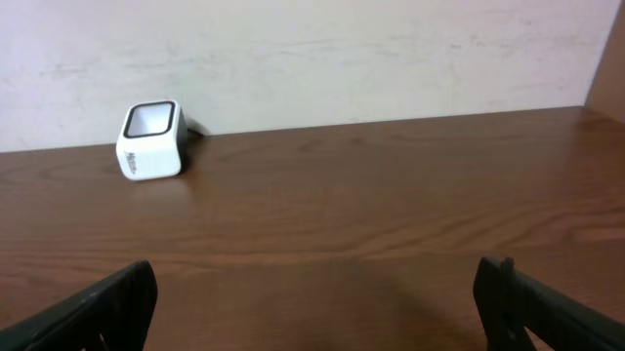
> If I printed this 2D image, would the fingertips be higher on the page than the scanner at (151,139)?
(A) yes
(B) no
B
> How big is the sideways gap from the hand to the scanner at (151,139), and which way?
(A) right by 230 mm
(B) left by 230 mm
B
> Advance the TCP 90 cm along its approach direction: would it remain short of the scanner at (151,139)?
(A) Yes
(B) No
B
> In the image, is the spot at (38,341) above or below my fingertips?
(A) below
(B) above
A
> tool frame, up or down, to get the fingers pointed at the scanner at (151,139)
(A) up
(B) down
B
